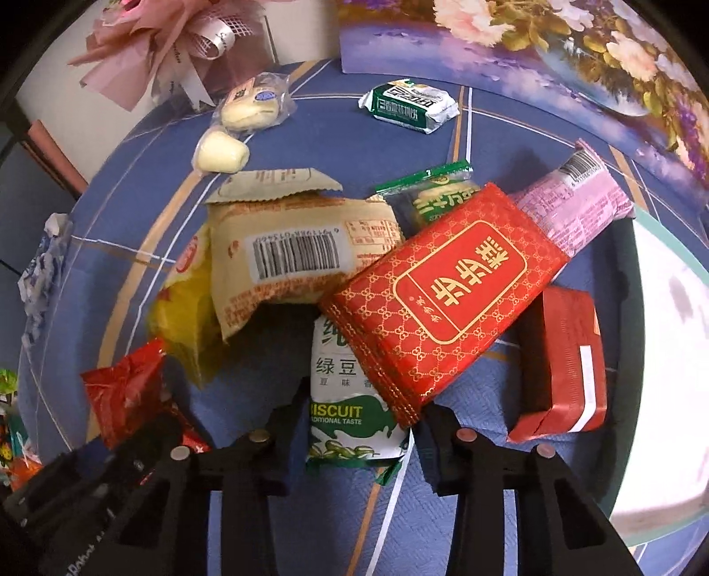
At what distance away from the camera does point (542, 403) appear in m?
0.10

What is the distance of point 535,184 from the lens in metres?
0.12

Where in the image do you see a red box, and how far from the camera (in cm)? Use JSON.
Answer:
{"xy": [566, 363], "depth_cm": 9.4}

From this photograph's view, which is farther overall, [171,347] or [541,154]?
[541,154]

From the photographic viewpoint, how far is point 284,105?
0.18 m

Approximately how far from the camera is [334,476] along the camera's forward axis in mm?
113

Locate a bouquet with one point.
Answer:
(177, 40)

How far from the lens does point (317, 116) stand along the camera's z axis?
0.21 metres

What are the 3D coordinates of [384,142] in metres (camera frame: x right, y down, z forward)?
(0.021, -0.134, 0.185)

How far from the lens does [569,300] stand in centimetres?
10.4

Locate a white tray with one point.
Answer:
[665, 398]

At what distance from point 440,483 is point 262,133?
29.0 centimetres

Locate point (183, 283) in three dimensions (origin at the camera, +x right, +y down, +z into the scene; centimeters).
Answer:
(-8.1, -1.3, 10.6)

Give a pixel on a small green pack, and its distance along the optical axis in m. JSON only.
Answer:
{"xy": [408, 103], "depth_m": 0.165}

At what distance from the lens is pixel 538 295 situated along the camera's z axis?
0.358ft

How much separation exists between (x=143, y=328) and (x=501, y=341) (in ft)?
0.76

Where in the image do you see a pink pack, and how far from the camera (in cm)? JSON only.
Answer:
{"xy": [576, 208], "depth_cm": 10.8}

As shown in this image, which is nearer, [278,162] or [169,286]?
[169,286]

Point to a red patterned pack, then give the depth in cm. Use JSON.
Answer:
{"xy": [448, 297], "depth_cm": 10.0}

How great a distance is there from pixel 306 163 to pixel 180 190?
12.9 cm

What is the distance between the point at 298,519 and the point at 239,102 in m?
0.31

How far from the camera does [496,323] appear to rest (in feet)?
0.32

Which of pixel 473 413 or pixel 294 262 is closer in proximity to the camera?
pixel 294 262
